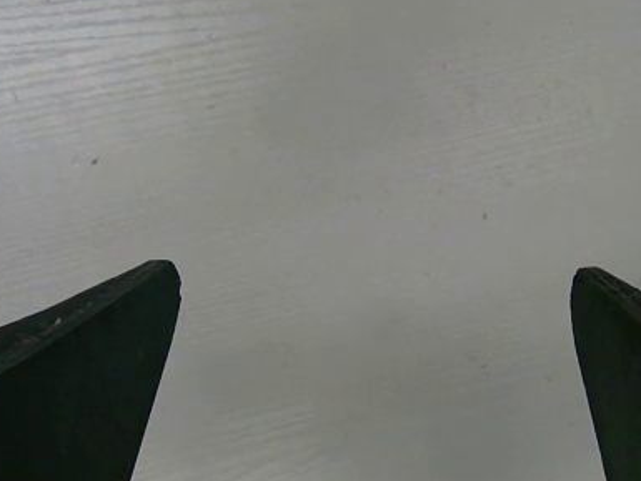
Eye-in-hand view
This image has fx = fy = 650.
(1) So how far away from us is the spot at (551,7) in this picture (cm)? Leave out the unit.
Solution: 30.4
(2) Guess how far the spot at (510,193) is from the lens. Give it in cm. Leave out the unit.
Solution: 30.9
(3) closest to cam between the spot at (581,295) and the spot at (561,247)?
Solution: spot at (581,295)
